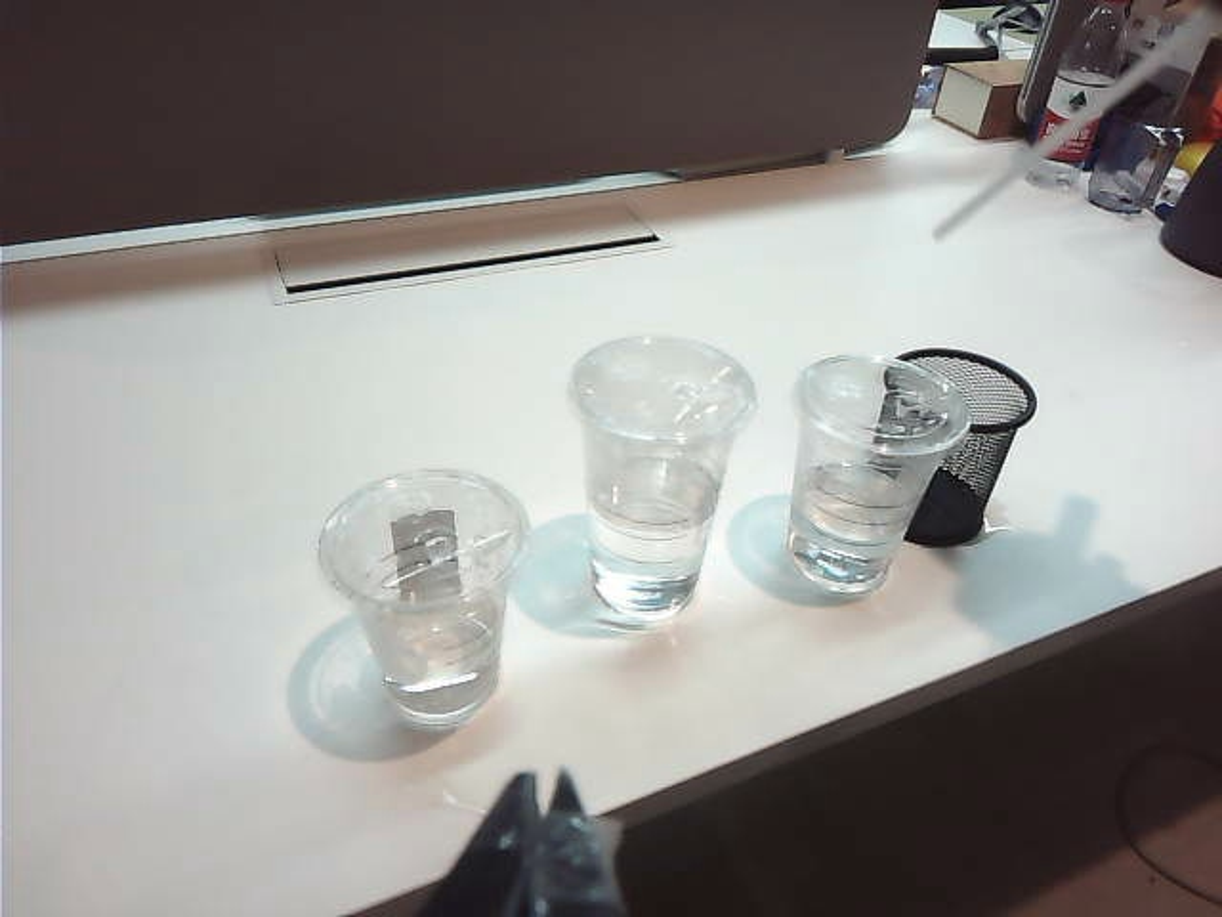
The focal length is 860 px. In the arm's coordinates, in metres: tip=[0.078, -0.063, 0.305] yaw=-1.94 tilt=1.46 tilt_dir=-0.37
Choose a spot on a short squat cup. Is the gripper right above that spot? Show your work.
Short squat cup: pixel (424, 597)
Spot straight below the gripper: below the image
Offset right in the image ≈ -0.078 m
Offset up in the image ≈ 0.223 m
Image right, in the arm's axes = (cos(yaw), sin(yaw)) = (cos(-1.94), sin(-1.94)) = (-0.361, -0.933)
Image up, in the arm's axes = (-sin(yaw), cos(yaw)) = (0.933, -0.361)
Move = offset right * image right + offset up * image up = -0.078 * (-0.361, -0.933) + 0.223 * (0.933, -0.361) = (0.236, -0.008) m
New position = tip + move = (0.078, -0.063) + (0.236, -0.008) = (0.314, -0.071) m
Length of the move = sqrt(0.236^2 + (-0.008)^2) = 0.236 m
Lined up (within 0.02 m)? 0.236 >= 0.02, so no
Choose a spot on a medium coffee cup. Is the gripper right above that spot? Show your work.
Medium coffee cup: pixel (871, 472)
Spot straight below the gripper: below the image
Offset right in the image ≈ 0.141 m
Offset up in the image ≈ 0.315 m
Image right, in the arm's axes = (cos(yaw), sin(yaw)) = (cos(-1.94), sin(-1.94)) = (-0.361, -0.933)
Image up, in the arm's axes = (-sin(yaw), cos(yaw)) = (0.933, -0.361)
Move = offset right * image right + offset up * image up = 0.141 * (-0.361, -0.933) + 0.315 * (0.933, -0.361) = (0.243, -0.245) m
New position = tip + move = (0.078, -0.063) + (0.243, -0.245) = (0.321, -0.308) m
Length of the move = sqrt(0.243^2 + (-0.245)^2) = 0.345 m
Lined up (within 0.02 m)? 0.345 >= 0.02, so no
